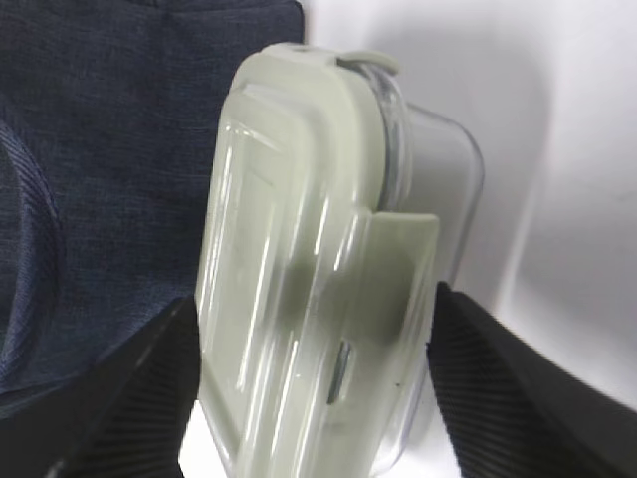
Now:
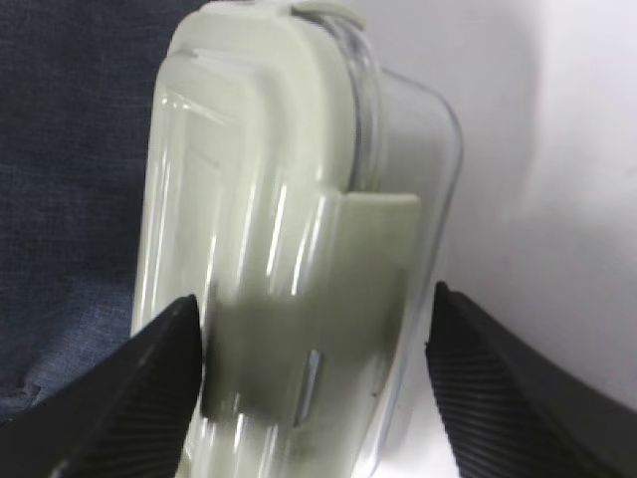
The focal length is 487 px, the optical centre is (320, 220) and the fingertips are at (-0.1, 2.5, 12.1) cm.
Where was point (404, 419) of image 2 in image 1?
[426, 416]
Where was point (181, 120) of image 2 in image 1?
[242, 145]
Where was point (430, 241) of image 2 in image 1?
[453, 254]
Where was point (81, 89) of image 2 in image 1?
[154, 113]
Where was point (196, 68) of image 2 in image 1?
[256, 102]
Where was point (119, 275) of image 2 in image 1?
[181, 275]
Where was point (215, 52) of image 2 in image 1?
[273, 90]
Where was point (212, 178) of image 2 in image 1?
[267, 195]
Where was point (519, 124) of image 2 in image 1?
[527, 156]
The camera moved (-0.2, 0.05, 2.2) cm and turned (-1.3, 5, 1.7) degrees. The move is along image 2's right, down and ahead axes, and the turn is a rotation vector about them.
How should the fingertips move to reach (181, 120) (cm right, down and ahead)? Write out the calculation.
Match in image 1: (242, 145)
Lens distortion: small
Without the rotation = (242, 145) rotated by (1.3, -5, -1.7) degrees = (195, 135)
Shift in y = 135 - 120 = 15 px
Pixels from centre = 135 - 220 = -85 px
Depth = (focal length * move down - pixels from centre * move ahead) / shift = (487 * 0.05 - (-85) * 2.2) / 15 = (24.35 - (-187)) / 15 = 211.35 / 15 = 14.1 cm
Right of the camera = (x - centre x) * depth / focal length = (181 - 320) * 14.1 / 487 = -4.0 cm
Down from the camera = (y - centre y) * depth / focal length = (120 - 220) * 14.1 / 487 = -2.9 cm
From the fingertips = (right, down, depth) - fingertips = (-4.0, -2.9, 14.1) - (-0.1, 2.5, 12.1) = (-3.9, -5.4, 2.0) cm
Between the fingers? no
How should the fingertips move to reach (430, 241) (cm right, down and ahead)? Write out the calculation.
Match in image 1: (453, 254)
Lens distortion: small
Without the rotation = (453, 254) rotated by (1.3, -5, -1.7) degrees = (409, 239)
Shift in x = 409 - 430 = -21 px
Pixels from centre = 409 - 320 = 89 px
Depth = (focal length * move right - pixels from centre * move ahead) / shift = (487 * (-0.2) - 89 * 2.2) / (-21) = (-97.4 - 195.8) / (-21) = -293.2 / (-21) = 14.0 cm
Right of the camera = (x - centre x) * depth / focal length = (430 - 320) * 14.0 / 487 = 3.2 cm
Down from the camera = (y - centre y) * depth / focal length = (241 - 220) * 14.0 / 487 = 0.6 cm
From the fingertips = (right, down, depth) - fingertips = (3.2, 0.6, 14.0) - (-0.1, 2.5, 12.1) = (3.3, -1.9, 1.9) cm
Between the fingers? no
